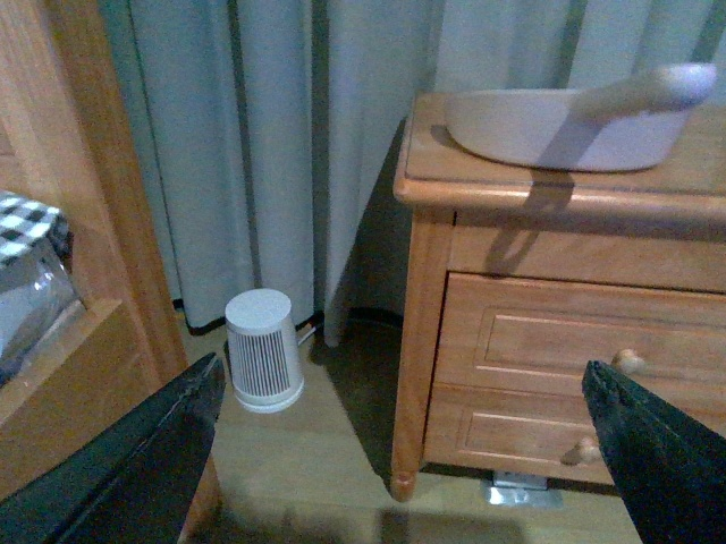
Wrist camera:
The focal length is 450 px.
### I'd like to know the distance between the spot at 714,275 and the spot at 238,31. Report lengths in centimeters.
67.0

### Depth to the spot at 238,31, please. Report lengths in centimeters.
66.5

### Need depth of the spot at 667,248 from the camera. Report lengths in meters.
0.389

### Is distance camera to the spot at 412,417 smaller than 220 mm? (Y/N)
N

